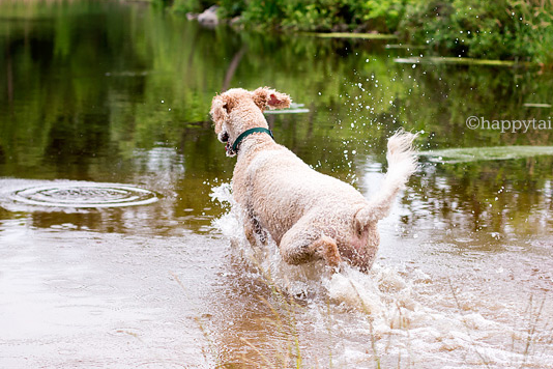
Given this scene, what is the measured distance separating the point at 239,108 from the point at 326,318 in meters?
2.26

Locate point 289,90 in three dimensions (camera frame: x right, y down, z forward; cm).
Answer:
(21, -152, 1547)

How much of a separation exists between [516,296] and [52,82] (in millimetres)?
11711

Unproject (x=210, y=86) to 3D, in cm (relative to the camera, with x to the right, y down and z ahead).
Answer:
(-109, -163, 1582)

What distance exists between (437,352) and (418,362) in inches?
6.6

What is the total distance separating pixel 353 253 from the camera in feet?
17.5

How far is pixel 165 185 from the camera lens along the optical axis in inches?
335

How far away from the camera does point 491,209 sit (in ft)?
25.7

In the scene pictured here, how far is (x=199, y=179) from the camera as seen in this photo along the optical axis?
879cm

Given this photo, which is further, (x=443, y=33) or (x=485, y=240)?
(x=443, y=33)

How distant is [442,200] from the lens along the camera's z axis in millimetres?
8167

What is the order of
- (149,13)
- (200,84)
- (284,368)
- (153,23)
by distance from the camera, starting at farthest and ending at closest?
(149,13) → (153,23) → (200,84) → (284,368)

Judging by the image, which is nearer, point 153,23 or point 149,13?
point 153,23

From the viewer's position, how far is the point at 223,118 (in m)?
7.02

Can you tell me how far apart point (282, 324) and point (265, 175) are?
1340 millimetres

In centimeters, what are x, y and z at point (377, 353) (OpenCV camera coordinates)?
(49, 82, 463)

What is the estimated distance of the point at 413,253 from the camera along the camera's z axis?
655cm

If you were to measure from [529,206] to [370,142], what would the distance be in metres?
3.34

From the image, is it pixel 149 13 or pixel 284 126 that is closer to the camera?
pixel 284 126

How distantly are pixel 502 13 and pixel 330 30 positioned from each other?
37.9 ft

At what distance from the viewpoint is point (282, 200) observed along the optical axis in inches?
228

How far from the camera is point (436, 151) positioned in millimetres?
10364

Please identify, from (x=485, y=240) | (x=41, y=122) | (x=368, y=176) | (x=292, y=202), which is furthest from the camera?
(x=41, y=122)
